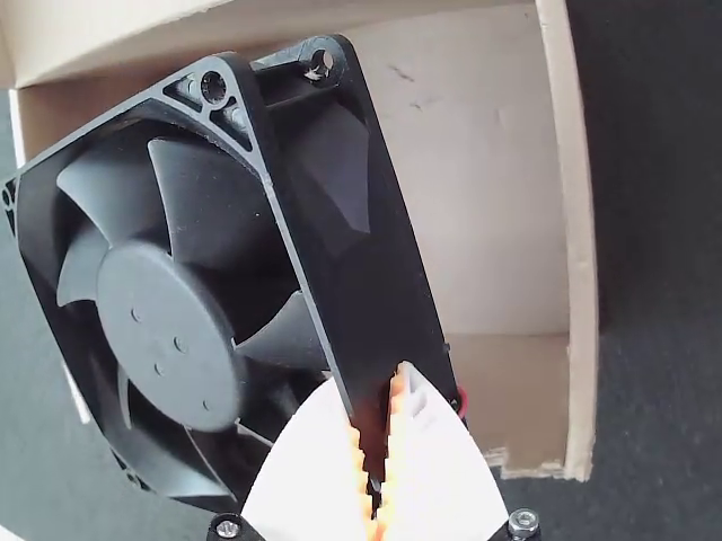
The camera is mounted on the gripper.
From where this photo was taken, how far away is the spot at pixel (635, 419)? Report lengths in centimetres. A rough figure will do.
About 22 cm.

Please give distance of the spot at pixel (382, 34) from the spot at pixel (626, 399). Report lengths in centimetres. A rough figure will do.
About 17 cm.

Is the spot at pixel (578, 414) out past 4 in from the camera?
Yes.

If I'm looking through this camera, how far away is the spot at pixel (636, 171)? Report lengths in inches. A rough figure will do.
About 8 in.

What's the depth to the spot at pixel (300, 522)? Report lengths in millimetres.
About 102 mm.

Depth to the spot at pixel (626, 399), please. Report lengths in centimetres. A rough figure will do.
About 22 cm.

